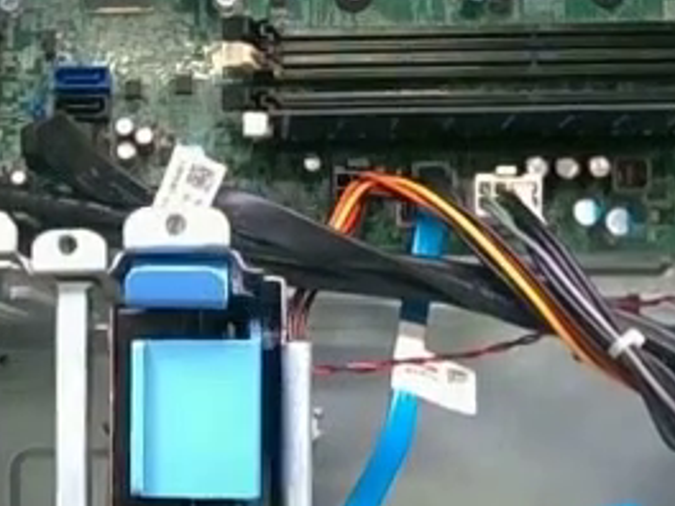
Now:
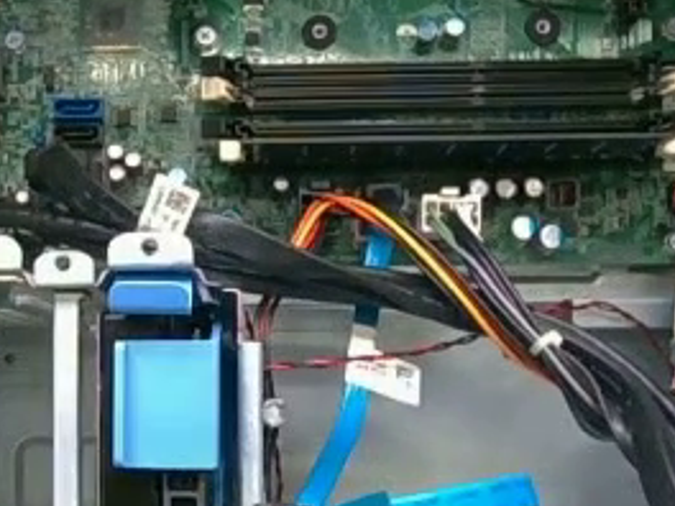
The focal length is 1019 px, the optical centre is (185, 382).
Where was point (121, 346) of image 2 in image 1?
[140, 346]
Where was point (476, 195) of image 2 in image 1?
[536, 175]
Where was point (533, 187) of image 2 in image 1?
[598, 167]
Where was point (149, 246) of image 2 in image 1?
[175, 224]
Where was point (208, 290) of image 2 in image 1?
[244, 278]
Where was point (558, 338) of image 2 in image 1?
[640, 338]
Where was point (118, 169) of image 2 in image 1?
[128, 147]
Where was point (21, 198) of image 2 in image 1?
[18, 178]
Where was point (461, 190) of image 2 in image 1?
[518, 169]
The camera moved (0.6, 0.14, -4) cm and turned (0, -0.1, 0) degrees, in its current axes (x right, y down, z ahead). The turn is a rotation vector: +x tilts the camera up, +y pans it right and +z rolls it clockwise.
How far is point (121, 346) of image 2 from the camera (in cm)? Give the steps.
In image 1: (140, 346)
Lens distortion: small
With the camera's turn undone = (140, 346) rotated by (0, 0.1, 0) degrees = (142, 346)
Disparity in x = 142 − 121 = 21 px
Pixels from centre = 142 − 185 = -43 px
Depth = (focal length × move right − pixels from centre × move ahead) ÷ disparity = (1019 × 0.6 − (-43) × (-4)) ÷ 21 = (611.4 − 172) ÷ 21 = 439.4 ÷ 21 = 20.9 cm
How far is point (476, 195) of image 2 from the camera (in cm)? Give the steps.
In image 1: (536, 175)
Lens distortion: small
With the camera's turn undone = (536, 175) rotated by (0, 0.1, 0) degrees = (538, 175)
Disparity in x = 538 − 476 = 62 px
Pixels from centre = 538 − 185 = 353 px
Depth = (focal length × move right − pixels from centre × move ahead) ÷ disparity = (1019 × 0.6 − 353 × (-4)) ÷ 62 = (611.4 − (-1412)) ÷ 62 = 2023.4 ÷ 62 = 32.6 cm
